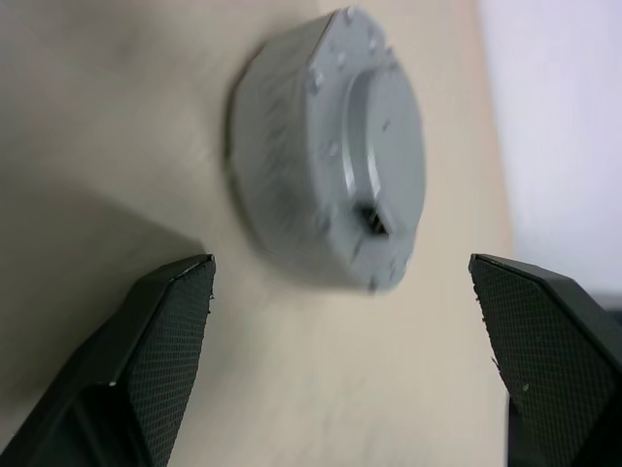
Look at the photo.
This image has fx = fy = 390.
Q1. For this image, determine the depth of pixel (196, 199). Report lengths in cm. Roughly is fine. Return JSON.
A1. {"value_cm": 10}

Q2. For this image, determine the depth of pixel (600, 311). Report lengths in cm. Roughly is fine. Return JSON.
A2. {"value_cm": 7}

Q3. For this image, determine the depth of pixel (352, 281). Report lengths in cm. Roughly is fine. Return JSON.
A3. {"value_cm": 11}

Q4. For this image, determine the depth of pixel (301, 100). Report lengths in cm. Roughly is fine. Return JSON.
A4. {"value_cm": 9}

